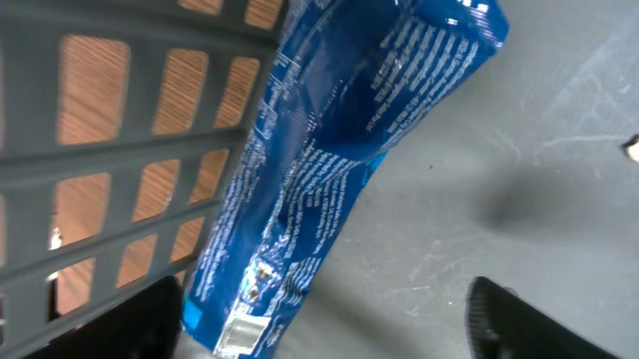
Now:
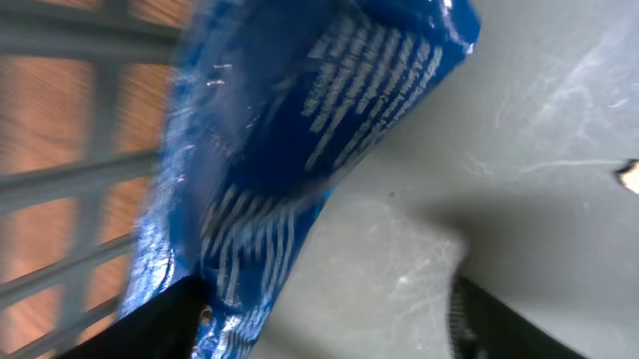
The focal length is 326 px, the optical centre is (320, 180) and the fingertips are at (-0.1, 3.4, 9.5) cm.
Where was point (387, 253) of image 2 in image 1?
[425, 219]
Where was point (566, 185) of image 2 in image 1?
[581, 157]
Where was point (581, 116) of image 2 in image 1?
[593, 99]
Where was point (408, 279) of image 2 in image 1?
[443, 242]
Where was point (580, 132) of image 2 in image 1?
[592, 112]
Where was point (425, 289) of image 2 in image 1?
[457, 250]
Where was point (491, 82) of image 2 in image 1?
[518, 72]
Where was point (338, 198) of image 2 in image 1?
[385, 172]
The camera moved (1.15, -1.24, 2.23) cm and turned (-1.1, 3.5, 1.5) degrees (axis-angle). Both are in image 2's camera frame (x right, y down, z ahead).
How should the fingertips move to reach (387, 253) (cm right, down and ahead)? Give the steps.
Same point in image 1: (425, 219)
Lens distortion: small
Corrected for the turn = (425, 219) rotated by (1.1, -3.5, -1.5) degrees = (404, 210)
Disparity in y = 210 - 253 = -43 px
Pixels from centre = 210 - 180 = 30 px
Depth = (focal length * move down - pixels from centre * move ahead) / disparity = (326 * (-1.24) - 30 * 2.23) / (-43) = (-404.24 - 66.9) / (-43) = -471.14 / (-43) = 11.0 cm
Right of the camera = (x - centre x) * depth / focal length = (387 - 320) * 11.0 / 326 = 2.3 cm
Down from the camera = (y - centre y) * depth / focal length = (253 - 180) * 11.0 / 326 = 2.5 cm
From the fingertips = (right, down, depth) - fingertips = (2.3, 2.5, 11.0) - (-0.1, 3.4, 9.5) = (2.4, -0.9, 1.5) cm
Between the fingers? no
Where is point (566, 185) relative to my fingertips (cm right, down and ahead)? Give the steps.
Same point in image 1: (581, 157)
Lens distortion: small
Corrected for the turn = (581, 157) rotated by (1.1, -3.5, -1.5) degrees = (549, 146)
Disparity in y = 146 - 185 = -39 px
Pixels from centre = 146 - 180 = -34 px
Depth = (focal length * move down - pixels from centre * move ahead) / disparity = (326 * (-1.24) - (-34) * 2.23) / (-39) = (-404.24 - (-75.82)) / (-39) = -328.42 / (-39) = 8.4 cm
Right of the camera = (x - centre x) * depth / focal length = (566 - 320) * 8.4 / 326 = 6.3 cm
Down from the camera = (y - centre y) * depth / focal length = (185 - 180) * 8.4 / 326 = 0.1 cm
From the fingertips = (right, down, depth) - fingertips = (6.3, 0.1, 8.4) - (-0.1, 3.4, 9.5) = (6.4, -3.3, -1.1) cm
Between the fingers? no
